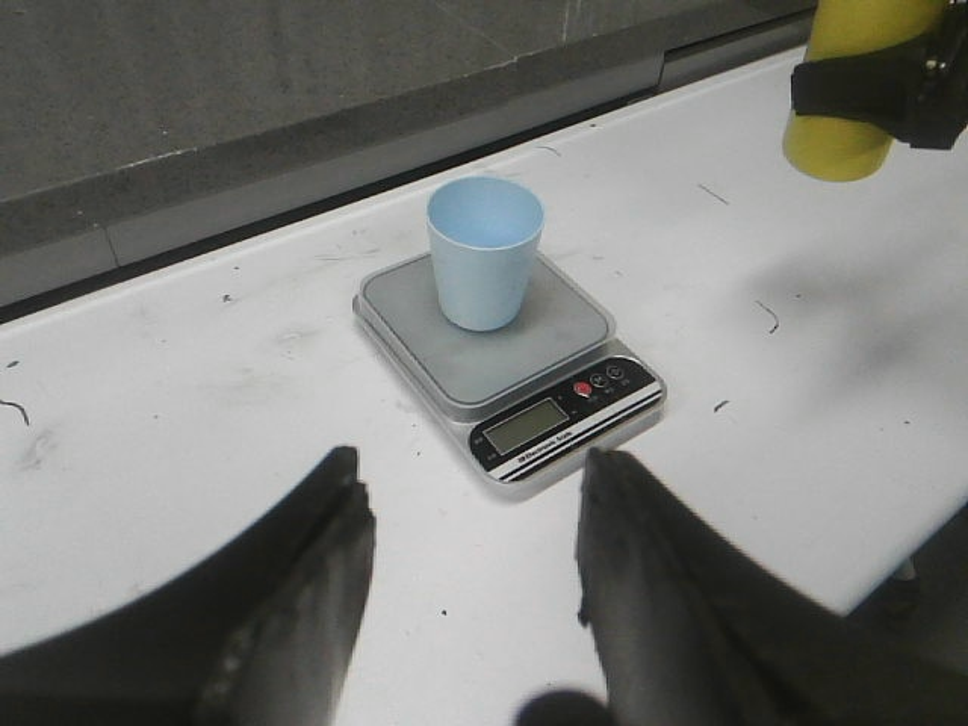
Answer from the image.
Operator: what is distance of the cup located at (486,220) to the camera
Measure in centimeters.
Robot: Approx. 49.9 centimeters
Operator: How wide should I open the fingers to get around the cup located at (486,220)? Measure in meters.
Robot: Approx. 0.064 meters
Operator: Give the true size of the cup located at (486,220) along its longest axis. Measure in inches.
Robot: Approx. 4.0 inches
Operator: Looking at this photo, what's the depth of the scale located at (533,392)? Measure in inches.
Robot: Approx. 19.0 inches
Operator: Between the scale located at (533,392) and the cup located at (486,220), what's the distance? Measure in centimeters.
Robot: Approx. 12.0 centimeters
